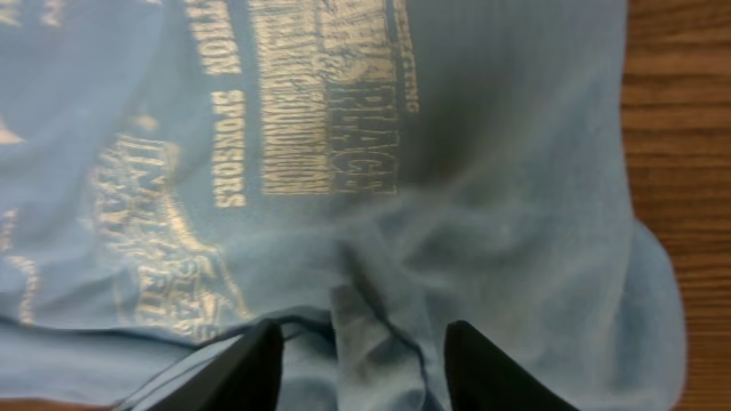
Given the wrist camera frame, should the end effector be moved up or down to point directly at the T-shirt @ (x=331, y=164)? up
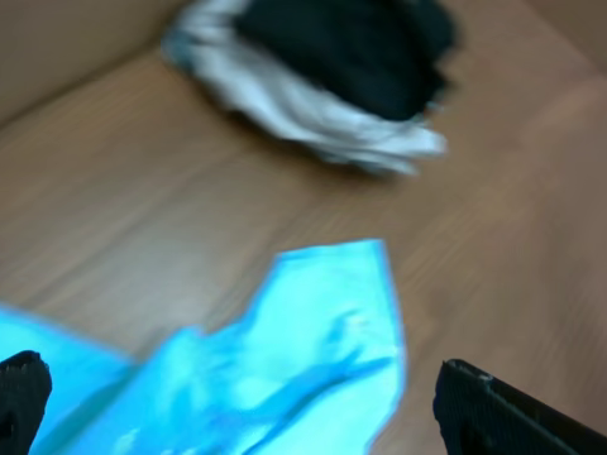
Given the wrist camera frame, should the end effector be moved up or down to point directly at the black garment @ (x=363, y=46)? up
